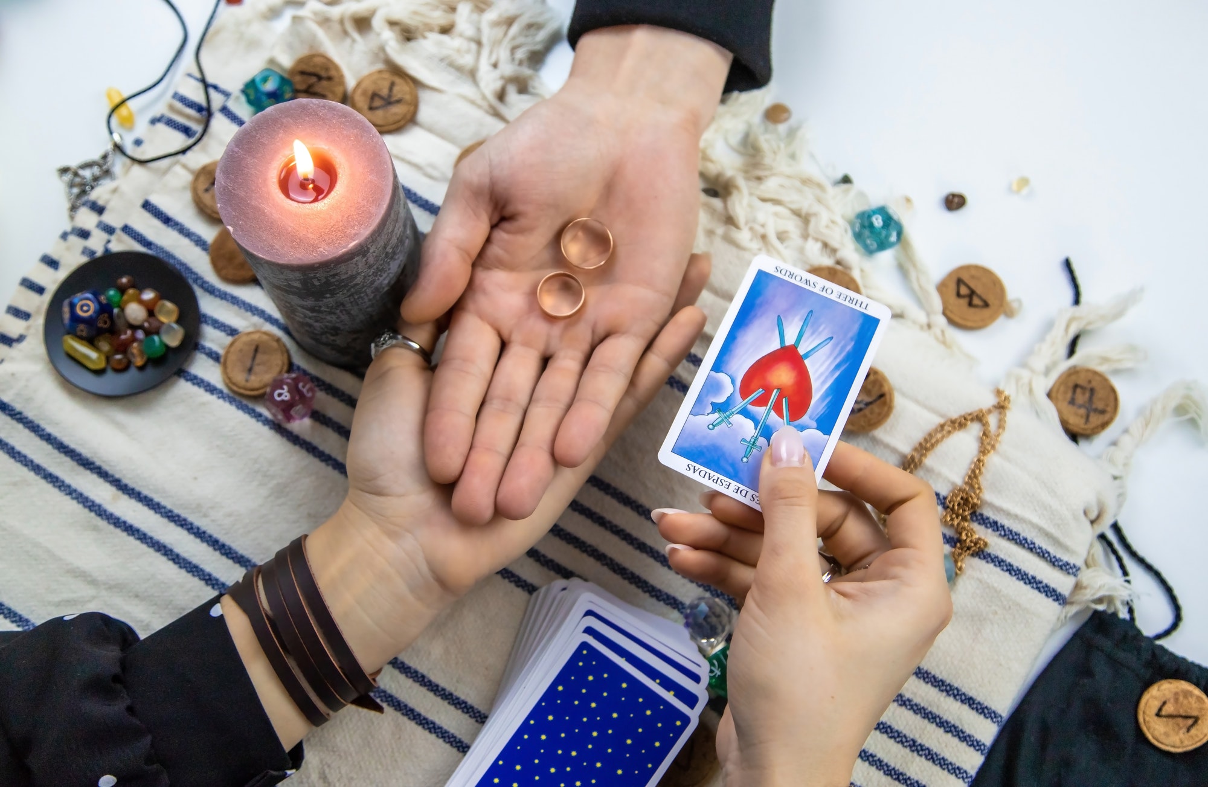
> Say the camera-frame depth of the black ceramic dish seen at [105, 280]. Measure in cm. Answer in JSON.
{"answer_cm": 48.4}
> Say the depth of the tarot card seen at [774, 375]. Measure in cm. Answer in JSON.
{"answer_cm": 42.6}
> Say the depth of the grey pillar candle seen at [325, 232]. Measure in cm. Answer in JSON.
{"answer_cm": 37.5}
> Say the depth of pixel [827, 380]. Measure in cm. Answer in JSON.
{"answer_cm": 42.7}
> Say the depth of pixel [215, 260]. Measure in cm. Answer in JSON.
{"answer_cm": 49.4}
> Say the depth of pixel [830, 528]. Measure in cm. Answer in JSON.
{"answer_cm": 42.7}
